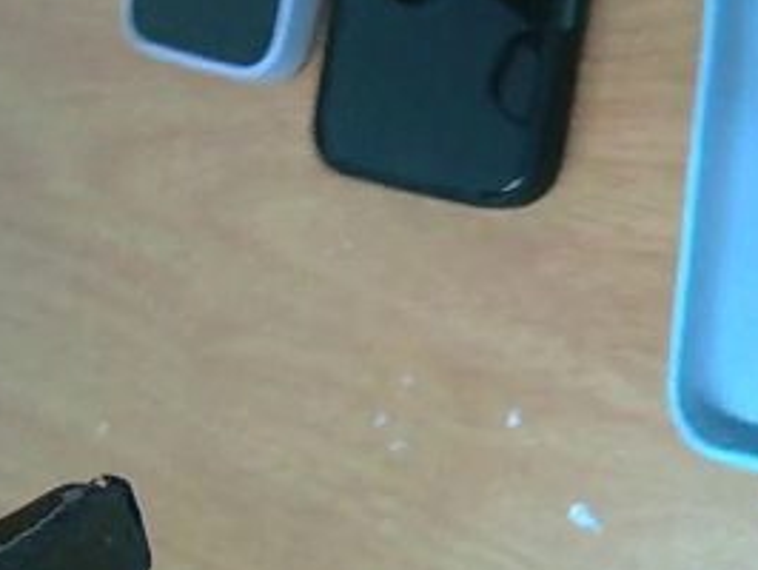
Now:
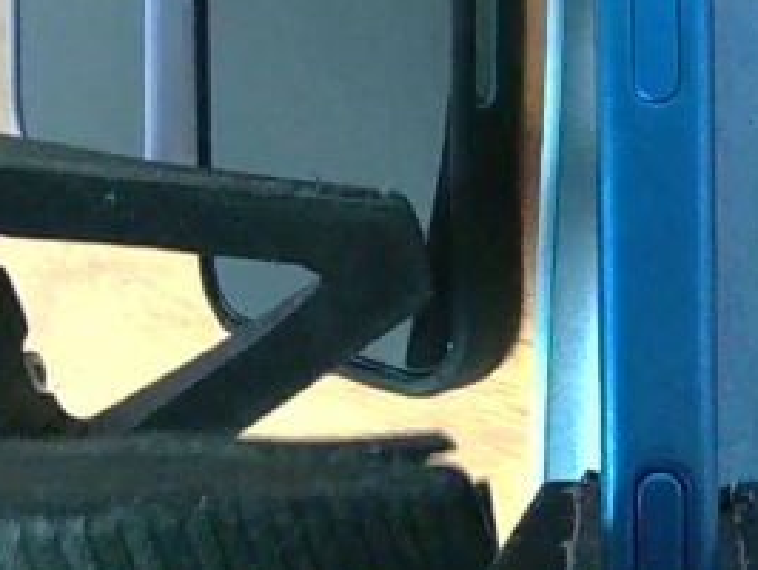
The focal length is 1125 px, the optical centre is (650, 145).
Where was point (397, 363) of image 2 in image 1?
[477, 191]
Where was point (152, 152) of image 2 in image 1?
[279, 47]
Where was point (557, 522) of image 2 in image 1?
on the gripper
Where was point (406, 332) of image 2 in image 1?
[488, 171]
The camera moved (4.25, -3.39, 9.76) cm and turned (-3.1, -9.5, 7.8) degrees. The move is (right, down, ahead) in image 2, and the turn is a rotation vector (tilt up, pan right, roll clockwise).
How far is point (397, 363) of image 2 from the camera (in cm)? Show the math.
In image 1: (477, 191)
Lens distortion: small
Without the rotation = (477, 191) rotated by (3.1, 9.5, -7.8) degrees = (668, 140)
Shift in x = 668 − 397 = 271 px
Pixels from centre = 668 − 650 = 18 px
Depth = (focal length × move right − pixels from centre × move ahead) / shift = (1125 × 4.25 − 18 × 9.76) / 271 = (4781.25 − 175.68) / 271 = 4605.57 / 271 = 17.0 cm
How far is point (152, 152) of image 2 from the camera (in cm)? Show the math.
In image 1: (279, 47)
Lens distortion: small
Without the rotation = (279, 47) rotated by (3.1, 9.5, -7.8) degrees = (462, 28)
Shift in x = 462 − 152 = 310 px
Pixels from centre = 462 − 650 = -188 px
Depth = (focal length × move right − pixels from centre × move ahead) / shift = (1125 × 4.25 − (-188) × 9.76) / 310 = (4781.25 − (-1834.88)) / 310 = 6616.13 / 310 = 21.3 cm
